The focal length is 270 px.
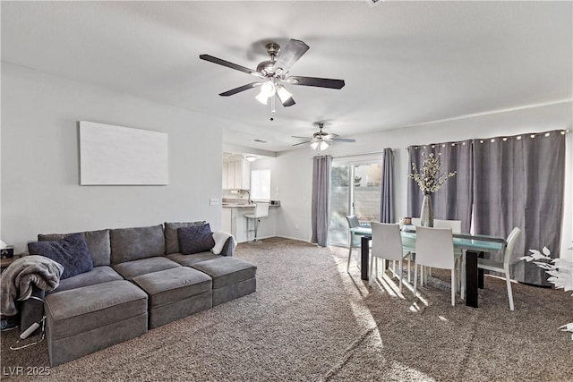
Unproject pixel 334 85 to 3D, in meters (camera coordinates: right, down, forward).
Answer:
(0.41, -0.90, 2.34)

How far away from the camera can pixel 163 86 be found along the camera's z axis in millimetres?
3357

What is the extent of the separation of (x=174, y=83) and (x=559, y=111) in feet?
16.7

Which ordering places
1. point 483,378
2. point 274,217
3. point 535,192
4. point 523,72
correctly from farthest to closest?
point 274,217 → point 535,192 → point 523,72 → point 483,378

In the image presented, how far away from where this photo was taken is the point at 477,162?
4301mm

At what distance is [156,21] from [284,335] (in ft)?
9.19

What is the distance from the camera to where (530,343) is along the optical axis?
236 cm

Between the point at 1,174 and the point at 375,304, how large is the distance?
422 centimetres

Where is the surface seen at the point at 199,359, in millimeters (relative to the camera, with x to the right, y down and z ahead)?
(-681, 1312, 2137)

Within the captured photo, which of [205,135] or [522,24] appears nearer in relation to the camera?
[522,24]

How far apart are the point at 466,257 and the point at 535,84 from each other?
2.15 m

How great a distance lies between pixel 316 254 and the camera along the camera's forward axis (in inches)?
219

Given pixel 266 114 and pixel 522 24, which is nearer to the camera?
pixel 522 24

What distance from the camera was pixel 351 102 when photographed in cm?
383

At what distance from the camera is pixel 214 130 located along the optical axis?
4.65 metres

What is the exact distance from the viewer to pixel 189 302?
2805mm

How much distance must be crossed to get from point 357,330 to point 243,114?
138 inches

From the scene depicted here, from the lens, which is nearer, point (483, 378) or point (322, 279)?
point (483, 378)

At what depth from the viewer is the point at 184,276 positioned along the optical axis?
287cm

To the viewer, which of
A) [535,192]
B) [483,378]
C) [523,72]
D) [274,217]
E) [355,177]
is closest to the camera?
[483,378]

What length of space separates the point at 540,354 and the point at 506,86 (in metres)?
2.80

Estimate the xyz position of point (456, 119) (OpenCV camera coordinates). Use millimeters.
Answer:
(2856, -1206, 4613)

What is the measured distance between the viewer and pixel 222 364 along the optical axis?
2080 mm
